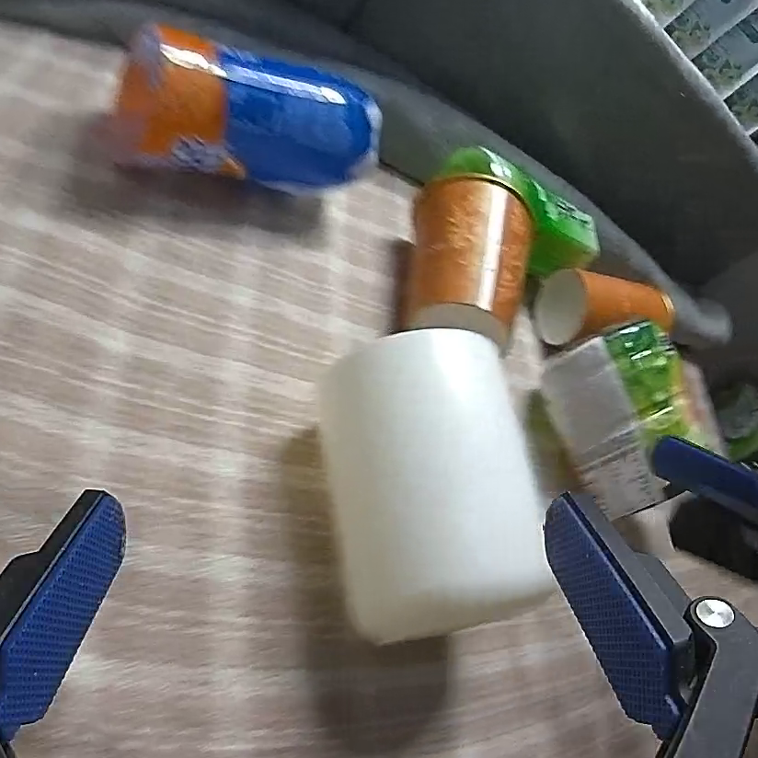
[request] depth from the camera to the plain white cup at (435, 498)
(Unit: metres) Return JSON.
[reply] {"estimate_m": 0.160}
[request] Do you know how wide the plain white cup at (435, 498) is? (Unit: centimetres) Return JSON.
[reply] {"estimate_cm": 6.7}
